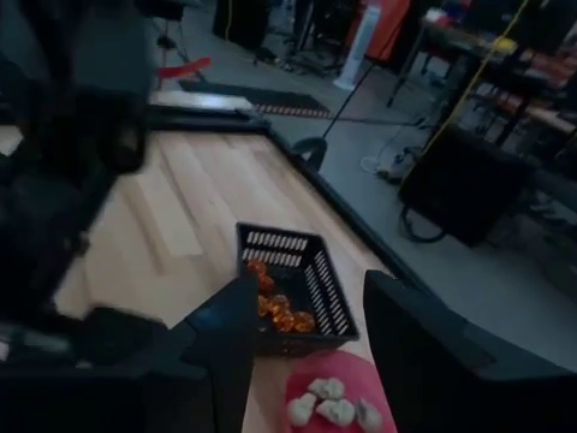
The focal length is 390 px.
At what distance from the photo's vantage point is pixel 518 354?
63 millimetres

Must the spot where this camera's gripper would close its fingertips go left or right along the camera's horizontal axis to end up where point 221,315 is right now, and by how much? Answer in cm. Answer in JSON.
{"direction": "left", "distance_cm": 1.9}

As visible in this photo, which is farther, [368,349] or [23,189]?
[368,349]

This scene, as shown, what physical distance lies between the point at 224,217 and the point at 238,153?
20.2 cm

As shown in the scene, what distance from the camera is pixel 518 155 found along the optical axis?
8.250 ft

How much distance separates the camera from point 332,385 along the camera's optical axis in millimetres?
358

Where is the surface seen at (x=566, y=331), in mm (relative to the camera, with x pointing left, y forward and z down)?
(-1410, 2021, 583)

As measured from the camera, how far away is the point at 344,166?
2.789m

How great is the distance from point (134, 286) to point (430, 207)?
7.603 feet

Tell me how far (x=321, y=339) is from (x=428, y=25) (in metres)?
4.259

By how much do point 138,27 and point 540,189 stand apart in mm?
2776

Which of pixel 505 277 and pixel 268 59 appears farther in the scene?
pixel 268 59

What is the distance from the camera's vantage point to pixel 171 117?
2.315 feet

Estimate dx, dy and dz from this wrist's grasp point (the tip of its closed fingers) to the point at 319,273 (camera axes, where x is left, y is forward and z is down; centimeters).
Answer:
(-3.0, 35.8, 4.9)

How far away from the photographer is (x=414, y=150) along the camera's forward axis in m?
3.193

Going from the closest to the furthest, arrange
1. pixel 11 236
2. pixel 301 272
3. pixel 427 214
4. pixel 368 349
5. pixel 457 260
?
pixel 11 236, pixel 368 349, pixel 301 272, pixel 457 260, pixel 427 214

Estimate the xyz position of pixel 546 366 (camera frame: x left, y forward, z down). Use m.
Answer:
(-0.039, 0.060, 0.023)

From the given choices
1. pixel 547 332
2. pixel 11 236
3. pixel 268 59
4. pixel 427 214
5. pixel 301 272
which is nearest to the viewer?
pixel 11 236

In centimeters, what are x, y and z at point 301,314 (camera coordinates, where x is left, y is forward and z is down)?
(-1.3, 43.1, 10.8)

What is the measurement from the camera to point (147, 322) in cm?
18.9

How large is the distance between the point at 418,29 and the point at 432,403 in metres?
5.201

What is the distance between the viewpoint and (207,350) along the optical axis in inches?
2.43

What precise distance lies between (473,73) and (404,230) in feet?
3.749

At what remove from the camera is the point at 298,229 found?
0.577 metres

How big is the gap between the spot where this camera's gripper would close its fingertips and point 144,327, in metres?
0.113

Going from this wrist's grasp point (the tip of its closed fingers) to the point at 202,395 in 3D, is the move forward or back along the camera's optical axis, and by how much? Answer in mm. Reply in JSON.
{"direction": "back", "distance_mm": 57}

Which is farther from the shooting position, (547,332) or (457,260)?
(457,260)
